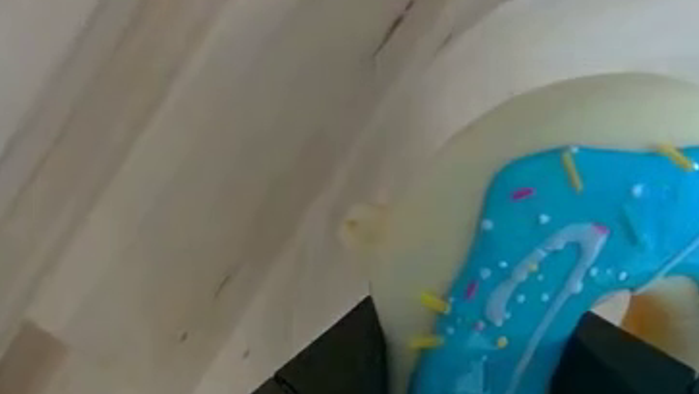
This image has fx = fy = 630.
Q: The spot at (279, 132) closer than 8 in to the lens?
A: Yes
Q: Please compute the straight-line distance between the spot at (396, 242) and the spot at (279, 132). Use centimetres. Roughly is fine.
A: 7 cm
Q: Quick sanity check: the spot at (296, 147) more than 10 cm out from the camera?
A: Yes
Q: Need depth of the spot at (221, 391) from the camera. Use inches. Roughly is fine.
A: 6 in
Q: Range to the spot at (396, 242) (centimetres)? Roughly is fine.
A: 9 cm
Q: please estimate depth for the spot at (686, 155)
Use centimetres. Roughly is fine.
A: 8 cm
